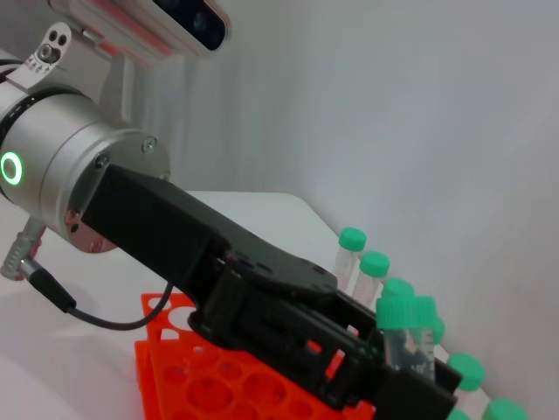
Could you estimate how far the surface at x=495, y=35 is from the camera?
A: 13.1 cm
B: 24.5 cm
C: 45.7 cm

C: 45.7 cm

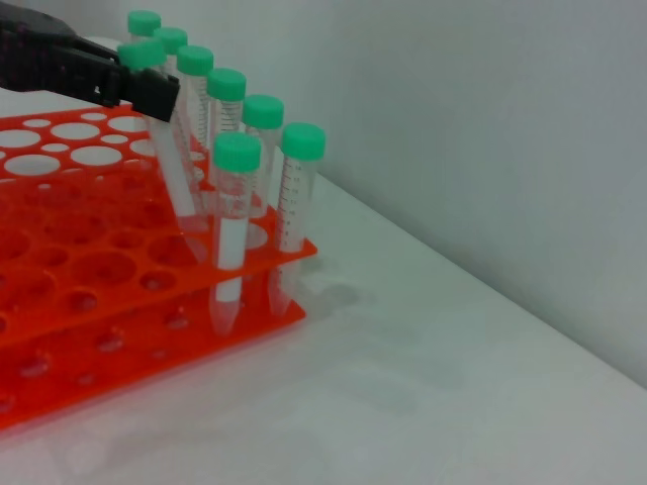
Could you estimate how far the surface at x=440, y=376 is from the camera?
A: 34.5 cm
B: 67.1 cm

A: 34.5 cm

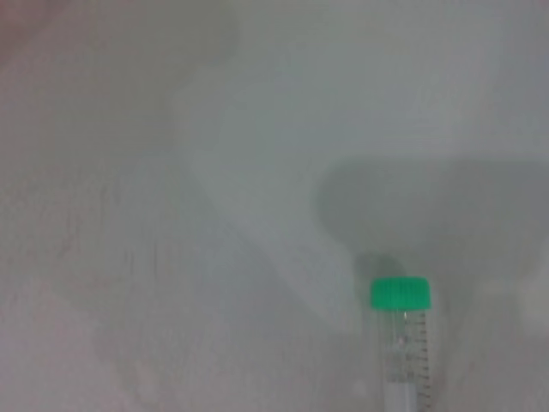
Could you estimate how far the surface at x=2, y=53 is from the camera?
A: 12.7 cm
B: 21.9 cm

B: 21.9 cm

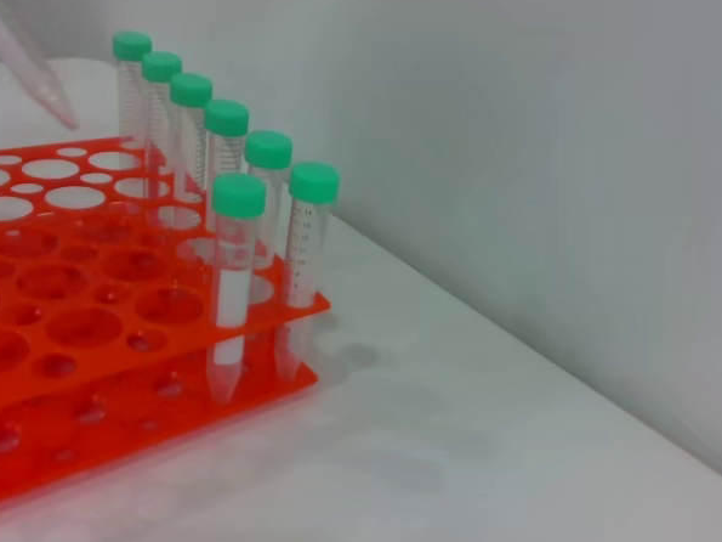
Could you estimate how far the surface at x=501, y=345 is from the camera?
A: 25.8 cm
B: 44.2 cm

B: 44.2 cm

